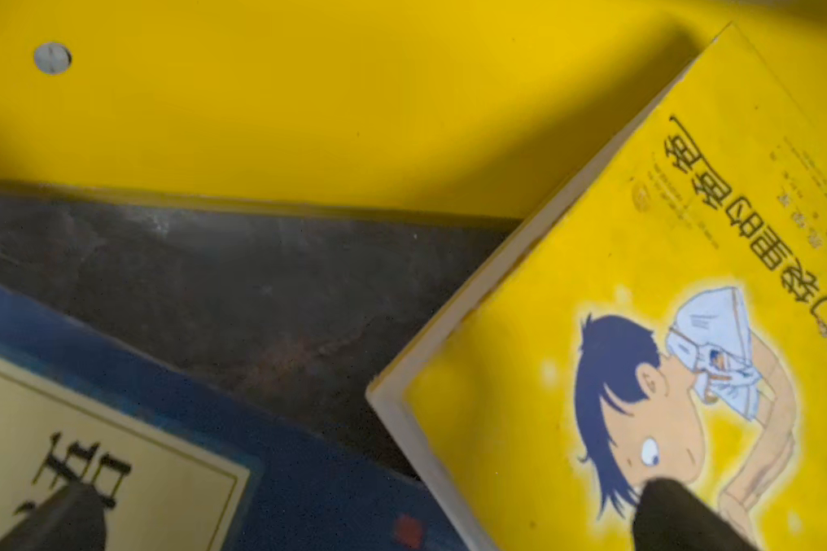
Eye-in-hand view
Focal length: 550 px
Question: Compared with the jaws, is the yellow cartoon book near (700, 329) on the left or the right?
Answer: right

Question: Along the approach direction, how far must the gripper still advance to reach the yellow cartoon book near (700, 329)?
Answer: 68 mm

